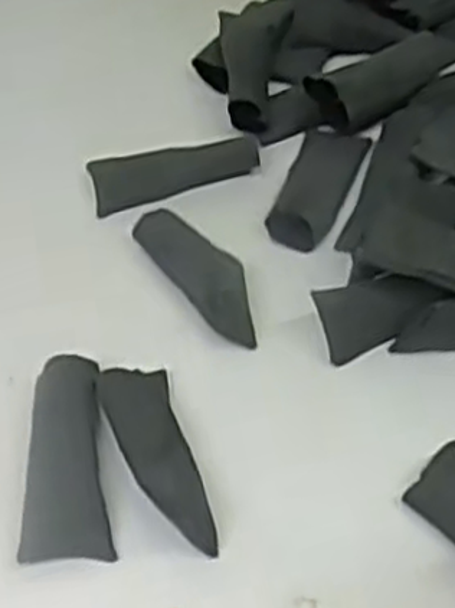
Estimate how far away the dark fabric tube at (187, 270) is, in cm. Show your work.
Opposite edges: (142, 214), (256, 345)
Actual size ≈ 9.7 cm
Size in the image = √((256 - 142)² + (345 - 214)²) = 174 px
Focal length ≈ 990 px
Depth = focal length × actual size / size in the image = 990 × 9.7 / 174 = 55.2 cm
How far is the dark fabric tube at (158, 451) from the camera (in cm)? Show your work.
Opposite edges: (143, 371), (203, 553)
Actual size ≈ 9.2 cm
Size in the image = √((203 - 143)² + (553 - 371)²) = 192 px
Depth = focal length × actual size / size in the image = 990 × 9.2 / 192 = 47.4 cm
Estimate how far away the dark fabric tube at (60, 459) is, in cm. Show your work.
Opposite edges: (60, 354), (67, 558)
Actual size ≈ 9.8 cm
Size in the image = √((67 - 60)² + (558 - 354)²) = 204 px
Depth = focal length × actual size / size in the image = 990 × 9.8 / 204 = 47.6 cm
